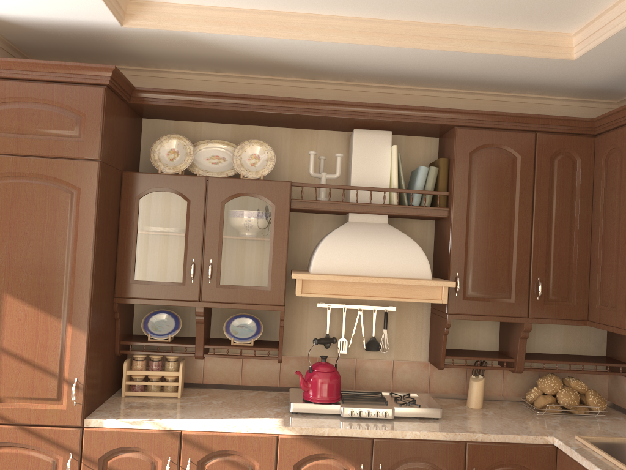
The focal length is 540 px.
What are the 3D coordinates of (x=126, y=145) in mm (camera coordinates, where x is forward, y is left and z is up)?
(2626, 905, 434)

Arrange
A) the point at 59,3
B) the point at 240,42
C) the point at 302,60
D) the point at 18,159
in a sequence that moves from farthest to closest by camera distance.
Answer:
the point at 302,60 > the point at 240,42 > the point at 18,159 > the point at 59,3

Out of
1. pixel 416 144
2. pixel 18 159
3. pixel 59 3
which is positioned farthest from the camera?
pixel 416 144

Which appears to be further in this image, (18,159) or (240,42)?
(240,42)

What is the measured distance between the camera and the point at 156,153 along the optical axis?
106 inches

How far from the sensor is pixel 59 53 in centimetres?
271

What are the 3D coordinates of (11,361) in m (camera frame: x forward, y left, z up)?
(2.24, 1.25, -0.52)

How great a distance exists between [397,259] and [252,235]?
2.30 ft

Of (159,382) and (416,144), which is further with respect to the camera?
(416,144)

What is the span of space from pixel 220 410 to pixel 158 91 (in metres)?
1.51

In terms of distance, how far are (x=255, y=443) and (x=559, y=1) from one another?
84.8 inches

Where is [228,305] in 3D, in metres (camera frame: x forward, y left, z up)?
(2.58, 0.40, -0.33)

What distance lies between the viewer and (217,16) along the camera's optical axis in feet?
7.63

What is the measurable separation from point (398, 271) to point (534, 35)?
1.21m

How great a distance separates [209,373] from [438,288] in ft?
4.19

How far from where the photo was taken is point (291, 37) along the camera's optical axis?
2356 mm

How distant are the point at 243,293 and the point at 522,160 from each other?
1517 millimetres

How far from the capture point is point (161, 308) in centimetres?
287

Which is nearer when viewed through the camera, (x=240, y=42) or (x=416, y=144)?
(x=240, y=42)

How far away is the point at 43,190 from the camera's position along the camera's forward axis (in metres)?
2.27

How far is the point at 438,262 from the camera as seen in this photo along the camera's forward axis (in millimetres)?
2843

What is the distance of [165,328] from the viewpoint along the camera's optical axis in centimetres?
273

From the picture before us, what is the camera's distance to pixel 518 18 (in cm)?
227
